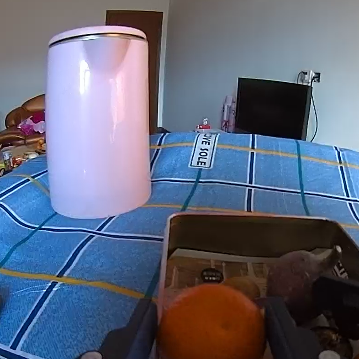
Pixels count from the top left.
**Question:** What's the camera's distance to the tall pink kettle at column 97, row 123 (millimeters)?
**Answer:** 287 mm

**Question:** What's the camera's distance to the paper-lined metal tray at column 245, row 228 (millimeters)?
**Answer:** 227 mm

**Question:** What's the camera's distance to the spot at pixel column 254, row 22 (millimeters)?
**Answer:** 2108 mm

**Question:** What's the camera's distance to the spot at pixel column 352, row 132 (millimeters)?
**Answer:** 1398 mm

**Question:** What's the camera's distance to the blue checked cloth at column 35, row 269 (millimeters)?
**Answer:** 216 mm

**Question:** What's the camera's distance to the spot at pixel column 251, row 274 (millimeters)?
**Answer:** 217 mm

